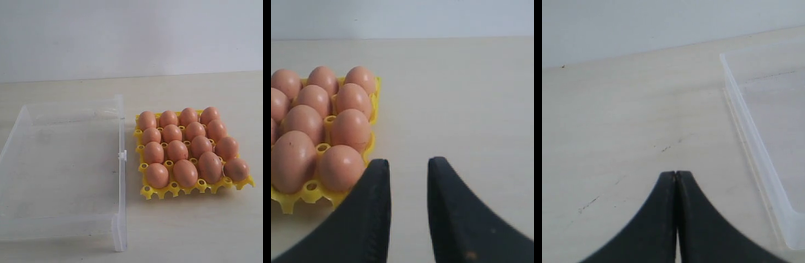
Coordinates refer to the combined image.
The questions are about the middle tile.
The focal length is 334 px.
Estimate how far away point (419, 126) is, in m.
0.448
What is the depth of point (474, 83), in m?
0.541
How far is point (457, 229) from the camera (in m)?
0.073
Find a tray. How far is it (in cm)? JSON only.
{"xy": [282, 200], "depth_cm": 31.1}
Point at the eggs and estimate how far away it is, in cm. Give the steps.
Position in the image: (304, 120)
Edges: (285, 117), (323, 129)
Size in pixels = sqrt((323 - 285)^2 + (129 - 117)^2) = 40 px
Real size ≈ 4.1 cm
Distance = focal length * real size / size in pixels = 334 * 4.1 / 40 = 34.2 cm
